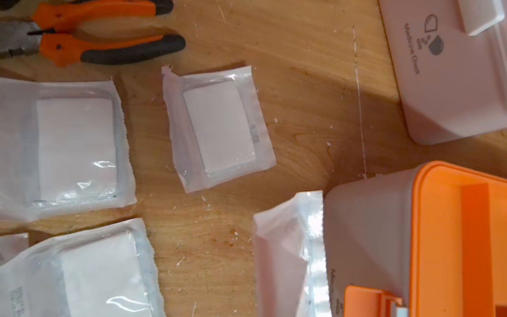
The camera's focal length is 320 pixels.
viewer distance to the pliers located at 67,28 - 26.7 centimeters
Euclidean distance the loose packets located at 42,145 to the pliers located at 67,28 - 8.8 centimeters
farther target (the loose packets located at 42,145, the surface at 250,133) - the surface at 250,133
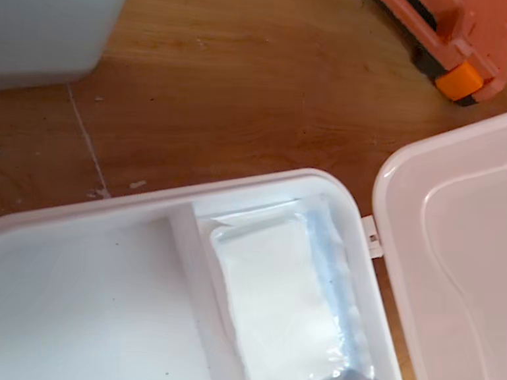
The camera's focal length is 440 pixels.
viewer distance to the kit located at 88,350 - 16.4 centimeters
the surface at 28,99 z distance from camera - 28.6 centimeters
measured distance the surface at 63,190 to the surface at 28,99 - 5.0 centimeters
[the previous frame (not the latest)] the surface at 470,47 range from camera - 29.3 centimeters
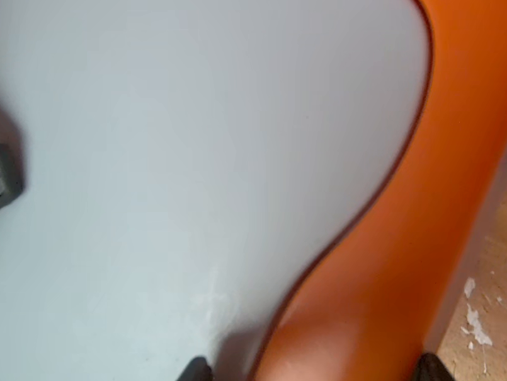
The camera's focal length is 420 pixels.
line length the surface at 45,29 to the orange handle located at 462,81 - 11.6 centimeters
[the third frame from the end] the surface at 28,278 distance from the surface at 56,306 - 2.6 centimeters
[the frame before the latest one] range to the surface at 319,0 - 40.9 centimeters
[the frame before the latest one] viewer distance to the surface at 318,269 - 21.5 centimeters
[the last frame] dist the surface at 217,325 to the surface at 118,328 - 3.2 centimeters
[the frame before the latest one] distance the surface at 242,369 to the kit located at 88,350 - 5.5 centimeters
